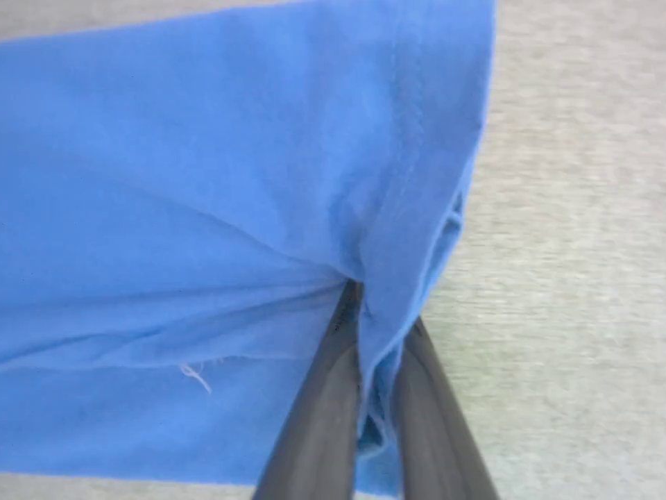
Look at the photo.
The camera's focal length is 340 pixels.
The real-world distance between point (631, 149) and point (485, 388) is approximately 3.5 inches.
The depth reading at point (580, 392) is 4.3 inches.
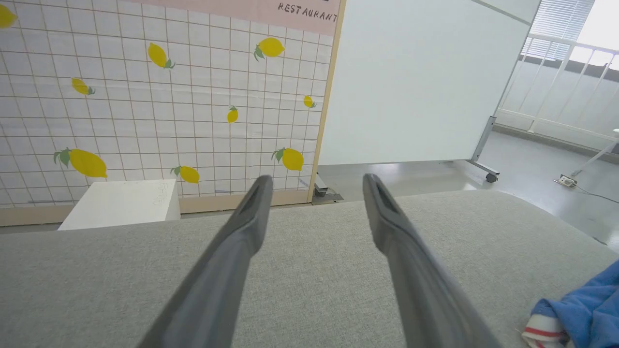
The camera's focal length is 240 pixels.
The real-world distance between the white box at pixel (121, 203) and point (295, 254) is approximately 23.2 inches.
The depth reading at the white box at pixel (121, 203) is 24.0 inches.
